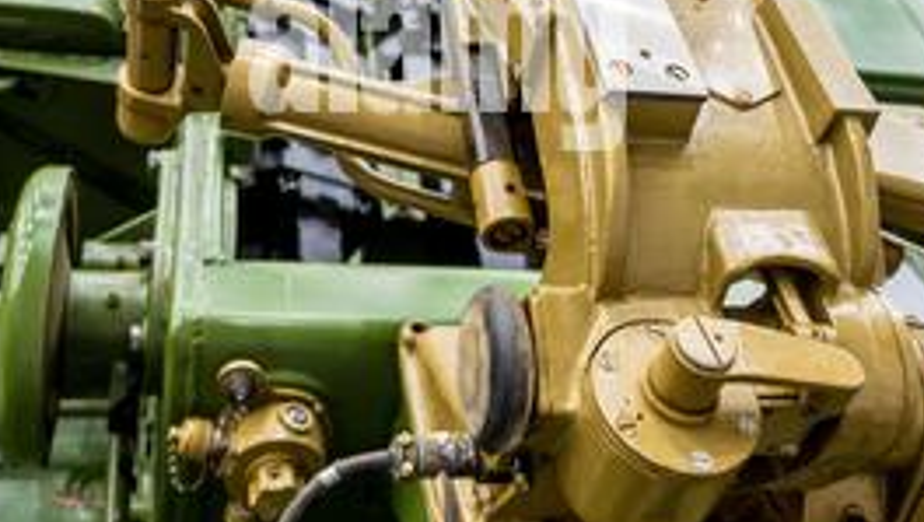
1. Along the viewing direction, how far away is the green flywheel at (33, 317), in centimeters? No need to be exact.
96
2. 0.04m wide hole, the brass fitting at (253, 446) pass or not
no
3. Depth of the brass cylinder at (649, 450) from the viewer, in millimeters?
734
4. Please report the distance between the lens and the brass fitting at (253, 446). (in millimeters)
951
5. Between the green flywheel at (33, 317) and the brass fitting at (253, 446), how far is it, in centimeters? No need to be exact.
17
